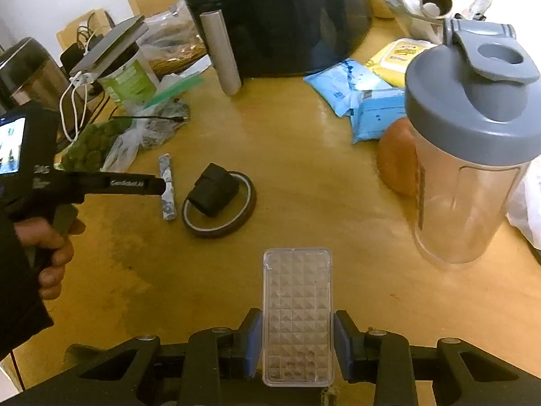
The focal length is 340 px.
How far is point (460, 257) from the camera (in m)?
0.252
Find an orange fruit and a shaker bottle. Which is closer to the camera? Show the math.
Orange fruit: pixel (396, 162), depth: about 29.1 cm
Shaker bottle: pixel (472, 140), depth: about 14.0 cm
Comparison: 14.0 < 29.1
Closer to the camera: shaker bottle
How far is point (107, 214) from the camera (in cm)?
42.7
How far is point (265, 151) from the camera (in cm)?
40.6
